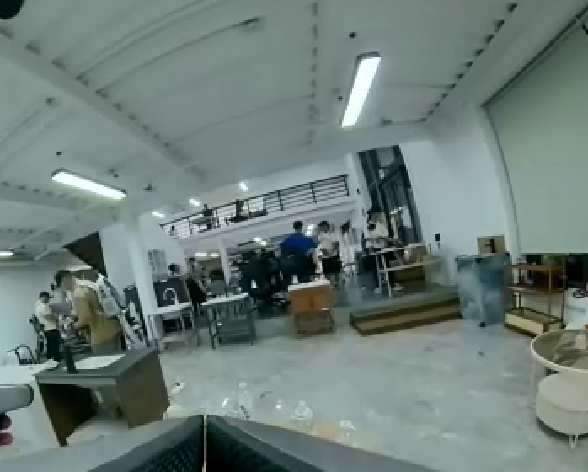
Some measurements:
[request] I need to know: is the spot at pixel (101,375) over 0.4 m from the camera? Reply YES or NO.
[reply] YES
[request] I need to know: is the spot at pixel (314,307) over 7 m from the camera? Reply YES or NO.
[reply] NO
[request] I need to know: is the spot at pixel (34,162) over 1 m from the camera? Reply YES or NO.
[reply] YES
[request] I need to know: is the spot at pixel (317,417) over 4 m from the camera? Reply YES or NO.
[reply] NO
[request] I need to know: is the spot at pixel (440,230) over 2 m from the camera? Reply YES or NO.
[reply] YES
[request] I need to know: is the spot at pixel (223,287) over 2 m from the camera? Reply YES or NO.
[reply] YES
